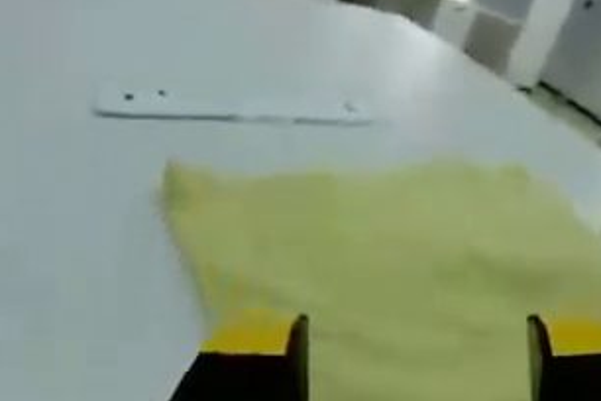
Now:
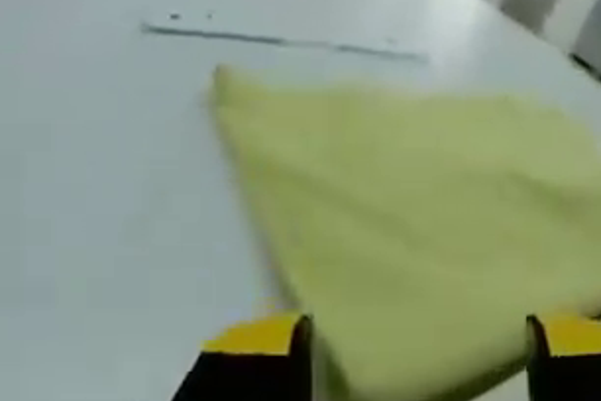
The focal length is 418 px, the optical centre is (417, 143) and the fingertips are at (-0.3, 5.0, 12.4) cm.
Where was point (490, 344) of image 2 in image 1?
out of view
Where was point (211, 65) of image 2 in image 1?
[162, 158]
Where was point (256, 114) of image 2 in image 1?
[208, 211]
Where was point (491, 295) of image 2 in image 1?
[454, 396]
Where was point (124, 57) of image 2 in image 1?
[76, 141]
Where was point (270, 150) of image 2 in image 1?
[224, 254]
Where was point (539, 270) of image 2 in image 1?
[502, 361]
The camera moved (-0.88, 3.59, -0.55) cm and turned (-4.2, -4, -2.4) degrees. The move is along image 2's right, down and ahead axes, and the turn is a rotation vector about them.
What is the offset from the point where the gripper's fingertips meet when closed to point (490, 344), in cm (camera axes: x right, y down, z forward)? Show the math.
Same point in image 1: out of view, so can't triangulate
Depth by eye ≈ 15.5 cm
Right of the camera ≈ 3.0 cm
Down from the camera ≈ 8.2 cm
Offset = (right, down, depth) - fingertips = (3.0, 8.2, 15.5) - (-0.3, 5.0, 12.4) = (3.3, 3.2, 3.1) cm
Between the fingers? no
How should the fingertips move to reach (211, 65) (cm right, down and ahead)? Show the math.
Same point in image 1: (162, 158)
Lens distortion: too large to triangulate
Depth by eye ≈ 26.4 cm
Right of the camera ≈ -14.5 cm
Down from the camera ≈ -5.4 cm
Offset = (right, down, depth) - fingertips = (-14.5, -5.4, 26.4) - (-0.3, 5.0, 12.4) = (-14.2, -10.4, 14.0) cm
Between the fingers? no
